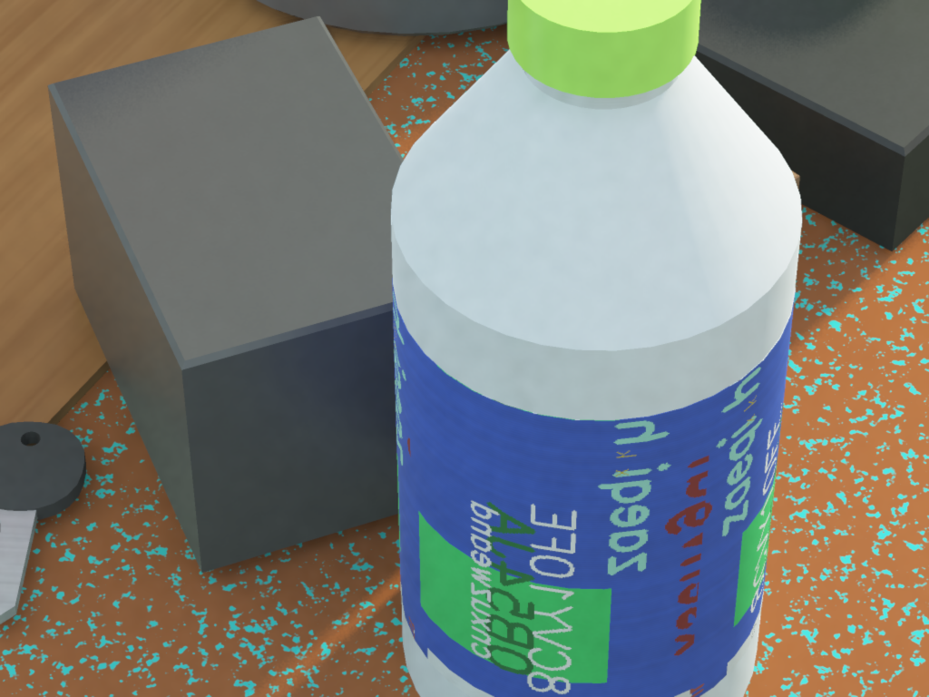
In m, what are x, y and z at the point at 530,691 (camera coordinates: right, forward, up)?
(0.012, 0.536, -0.061)

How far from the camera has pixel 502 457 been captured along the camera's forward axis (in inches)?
19.52

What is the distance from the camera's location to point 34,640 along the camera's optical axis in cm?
57.6

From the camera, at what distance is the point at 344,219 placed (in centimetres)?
56.9

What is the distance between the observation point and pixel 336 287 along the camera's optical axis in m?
0.556

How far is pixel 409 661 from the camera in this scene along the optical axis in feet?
1.859

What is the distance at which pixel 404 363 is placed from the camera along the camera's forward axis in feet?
1.664

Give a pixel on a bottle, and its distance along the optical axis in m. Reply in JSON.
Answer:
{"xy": [590, 366], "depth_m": 0.475}

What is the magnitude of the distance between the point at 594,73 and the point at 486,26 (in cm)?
24.2

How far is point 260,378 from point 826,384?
0.134 m

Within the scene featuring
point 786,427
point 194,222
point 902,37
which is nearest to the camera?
point 194,222

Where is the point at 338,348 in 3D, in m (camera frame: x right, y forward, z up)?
(-0.023, 0.554, 0.000)

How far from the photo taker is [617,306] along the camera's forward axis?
0.471 metres

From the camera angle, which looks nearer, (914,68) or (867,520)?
(867,520)

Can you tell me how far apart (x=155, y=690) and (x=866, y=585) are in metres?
0.139

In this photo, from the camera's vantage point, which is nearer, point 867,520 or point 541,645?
point 541,645

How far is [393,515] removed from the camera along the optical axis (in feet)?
1.961

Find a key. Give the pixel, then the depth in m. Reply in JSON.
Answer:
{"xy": [32, 494], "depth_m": 0.594}

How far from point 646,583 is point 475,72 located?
21.0 centimetres
